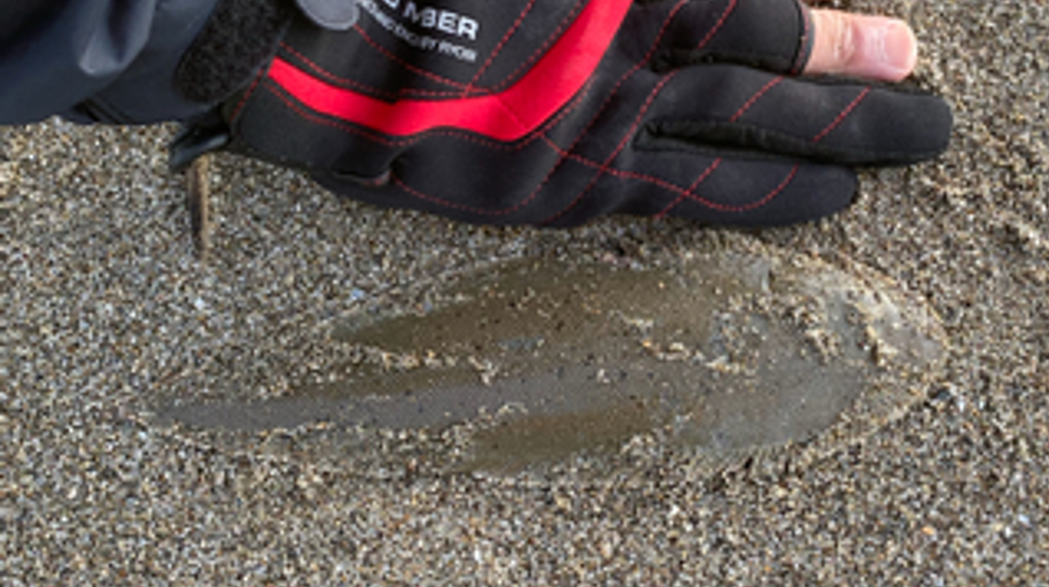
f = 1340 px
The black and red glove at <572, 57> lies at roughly 368 mm from the camera.
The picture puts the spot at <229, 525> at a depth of 377 mm.
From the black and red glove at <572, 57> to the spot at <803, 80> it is 72 mm.
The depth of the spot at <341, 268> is 393 mm.
